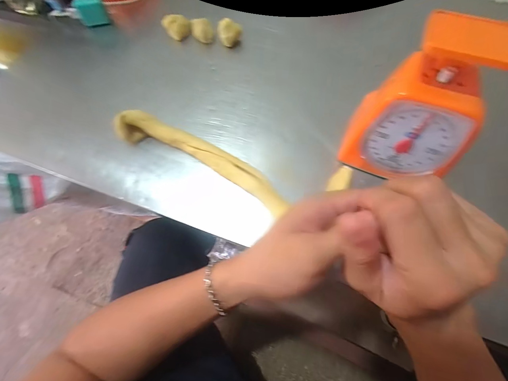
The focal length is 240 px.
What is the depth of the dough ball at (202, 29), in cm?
42.7
